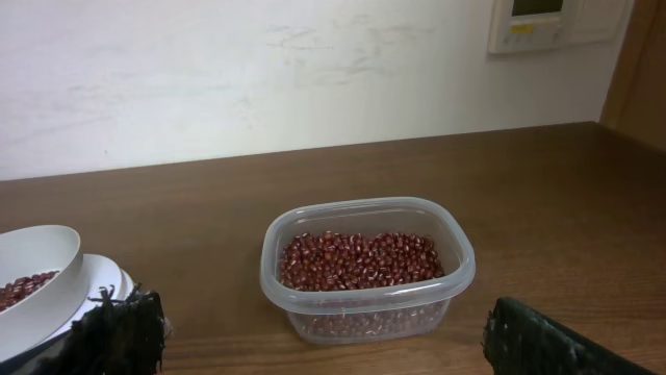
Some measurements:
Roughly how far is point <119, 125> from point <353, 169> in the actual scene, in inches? Estimated: 16.3 in.
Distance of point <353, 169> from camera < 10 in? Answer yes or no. no
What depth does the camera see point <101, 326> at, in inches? 2.8 in or so.
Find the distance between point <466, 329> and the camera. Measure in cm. Depth: 27.8 cm.
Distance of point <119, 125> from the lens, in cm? I'd say 58.4 cm.
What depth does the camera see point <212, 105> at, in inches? The depth is 22.9 in.
